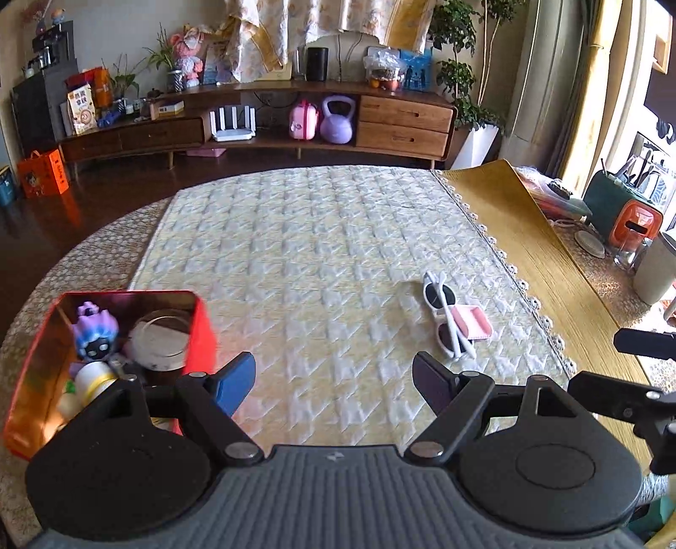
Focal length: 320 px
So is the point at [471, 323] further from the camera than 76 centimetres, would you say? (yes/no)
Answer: no
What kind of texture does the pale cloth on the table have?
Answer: A raised, quilted-looking repeating pattern
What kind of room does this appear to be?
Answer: It looks like a living or dining area in a home.
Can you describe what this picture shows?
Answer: A black gripper reaches over a cloth-covered table holding a red box of small items and a pair of white-framed sunglasses, with a low wooden cabinet and plants in the background.
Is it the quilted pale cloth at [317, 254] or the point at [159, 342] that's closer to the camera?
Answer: the point at [159, 342]
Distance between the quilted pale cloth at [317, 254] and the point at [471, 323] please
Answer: about 21.2 centimetres
